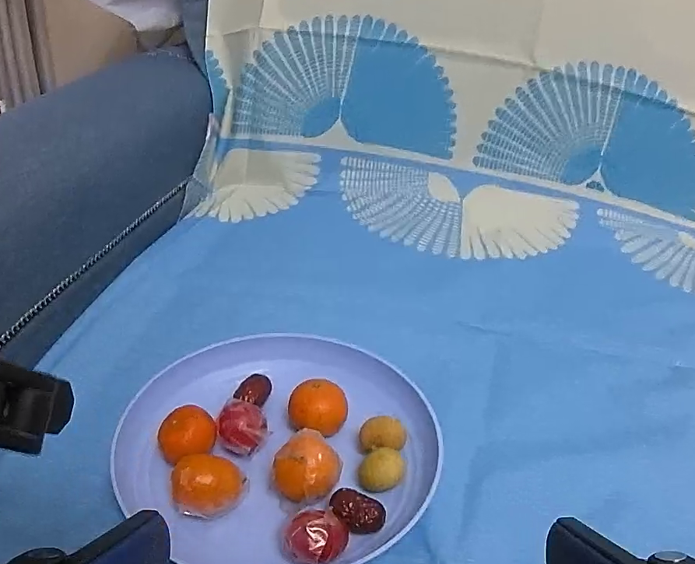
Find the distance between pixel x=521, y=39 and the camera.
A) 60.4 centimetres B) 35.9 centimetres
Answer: A
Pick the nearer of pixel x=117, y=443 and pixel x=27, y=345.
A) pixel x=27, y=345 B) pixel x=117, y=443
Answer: B
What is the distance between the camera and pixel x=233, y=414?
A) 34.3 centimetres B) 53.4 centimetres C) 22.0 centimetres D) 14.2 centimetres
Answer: A
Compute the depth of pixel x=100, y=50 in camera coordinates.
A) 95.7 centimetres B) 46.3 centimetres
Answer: A
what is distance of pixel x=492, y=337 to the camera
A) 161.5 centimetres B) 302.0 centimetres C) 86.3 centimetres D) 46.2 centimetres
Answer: D
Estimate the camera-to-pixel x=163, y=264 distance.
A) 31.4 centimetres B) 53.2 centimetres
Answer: B
